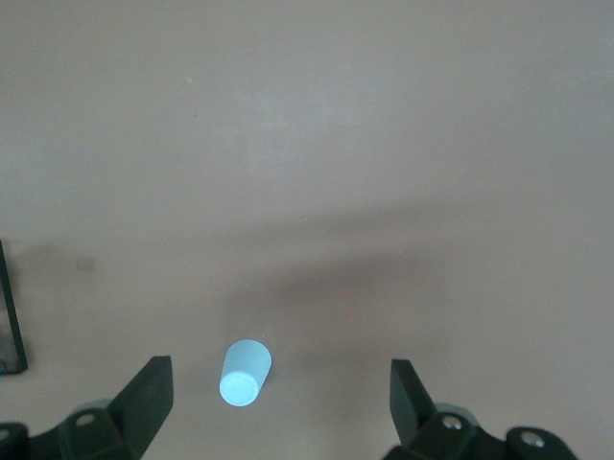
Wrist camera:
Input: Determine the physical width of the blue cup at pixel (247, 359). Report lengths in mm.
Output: About 63 millimetres, judging by the image.
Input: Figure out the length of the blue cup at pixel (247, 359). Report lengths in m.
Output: That's around 0.102 metres.
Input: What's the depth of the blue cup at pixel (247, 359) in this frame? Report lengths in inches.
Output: Estimated at 22.2 inches.
